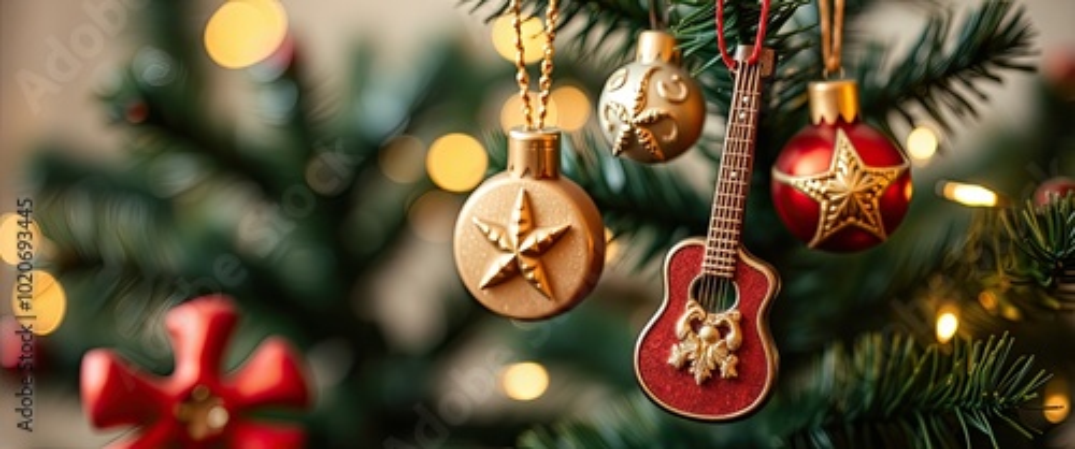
<question>Can you estimate how wide the glossy gold sphere at (652, 104) actually is, in mm?</question>
<answer>32 millimetres</answer>
<question>What would you say the width of the red bauble at (841, 185) is, in mm?</question>
<answer>42 millimetres</answer>
<question>What is the maximum extent of the guitar ornament at (717, 291), in mm?</question>
<answer>108 millimetres</answer>
<question>Give your best guess for how wide the guitar neck at (736, 166) is. Report lengths in mm.</question>
<answer>9 millimetres</answer>
<question>The gold ball ornament at (529, 235): how wide, in mm?</question>
<answer>45 millimetres</answer>
